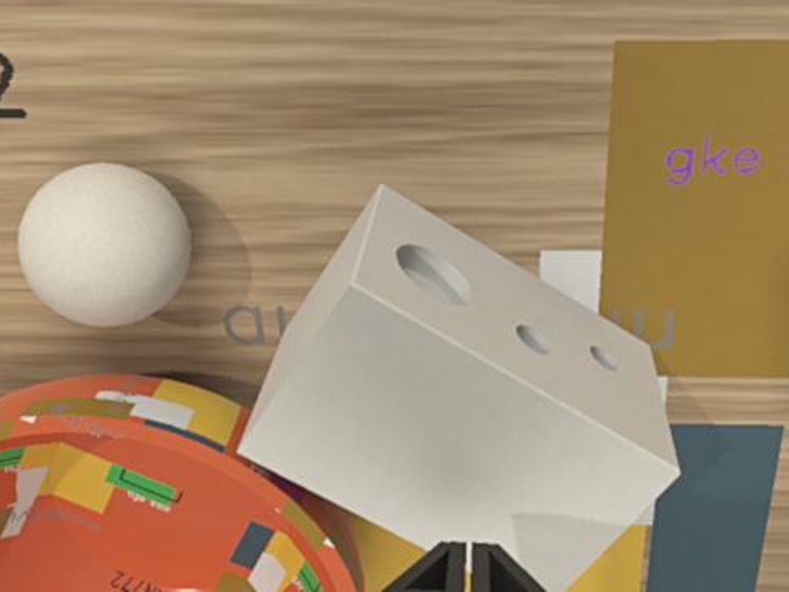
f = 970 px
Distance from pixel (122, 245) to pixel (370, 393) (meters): 0.051
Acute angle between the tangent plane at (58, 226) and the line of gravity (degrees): 51
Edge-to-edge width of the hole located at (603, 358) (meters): 0.007
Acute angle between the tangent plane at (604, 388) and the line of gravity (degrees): 0
